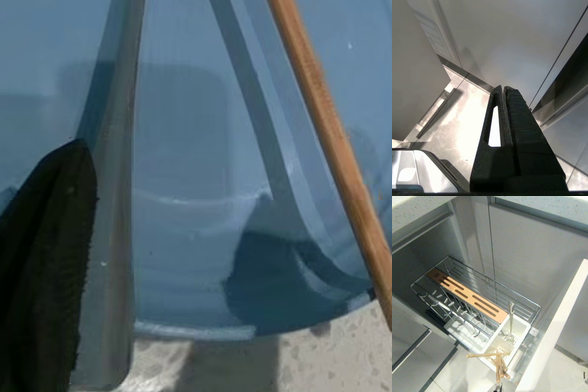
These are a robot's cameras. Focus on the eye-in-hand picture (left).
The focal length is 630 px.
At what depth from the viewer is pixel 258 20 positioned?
0.687 ft

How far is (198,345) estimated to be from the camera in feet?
0.58

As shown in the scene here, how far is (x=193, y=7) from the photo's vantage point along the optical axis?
0.20 meters

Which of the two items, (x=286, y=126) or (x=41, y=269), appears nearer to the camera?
(x=41, y=269)

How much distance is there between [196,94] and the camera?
7.69 inches

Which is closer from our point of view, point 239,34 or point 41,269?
point 41,269

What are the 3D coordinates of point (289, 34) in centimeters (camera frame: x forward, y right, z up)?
(17.5, 2.7, 4.6)

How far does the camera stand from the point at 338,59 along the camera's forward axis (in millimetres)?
212

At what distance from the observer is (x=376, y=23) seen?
0.22m

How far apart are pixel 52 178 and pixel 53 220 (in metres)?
0.01

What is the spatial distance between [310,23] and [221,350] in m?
0.12

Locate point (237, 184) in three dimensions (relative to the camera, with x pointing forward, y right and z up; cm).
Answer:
(18.9, 1.3, 0.4)

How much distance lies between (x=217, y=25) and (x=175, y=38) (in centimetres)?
1.6

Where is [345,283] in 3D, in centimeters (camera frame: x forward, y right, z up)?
(17.7, 4.3, -2.5)

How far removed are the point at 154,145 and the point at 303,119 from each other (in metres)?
0.05

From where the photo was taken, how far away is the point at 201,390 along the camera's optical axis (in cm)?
17.3

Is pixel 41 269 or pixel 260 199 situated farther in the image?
pixel 260 199

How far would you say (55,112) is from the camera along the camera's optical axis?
0.18 m

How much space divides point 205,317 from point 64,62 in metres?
0.09

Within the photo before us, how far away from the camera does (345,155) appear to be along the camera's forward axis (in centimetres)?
16.9

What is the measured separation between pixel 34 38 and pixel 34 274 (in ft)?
0.36
